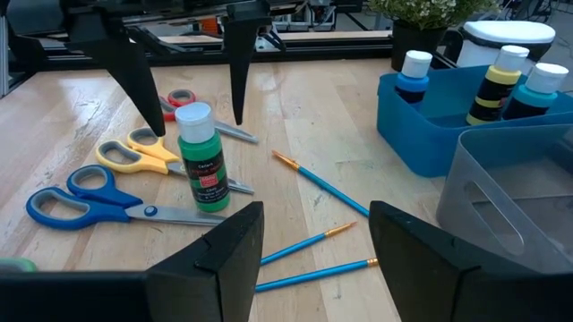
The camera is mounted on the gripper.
### Still short of the yellow-handled scissors after the jaws advance 9 centimeters straight ahead? True or false?
true

### Based on this wrist cam shot, is the yellow-handled scissors left of where the TCP is now? True or false?
true

### Which is closer to the gripper's jaws: the blue paint bottle near 410,88, or the blue bin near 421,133? Answer in a sentence.
I'd say the blue bin.

### Checking alignment with the green paint bottle near 200,138: does the arm go left or right? Tell me briefly.
The green paint bottle near 200,138? left.

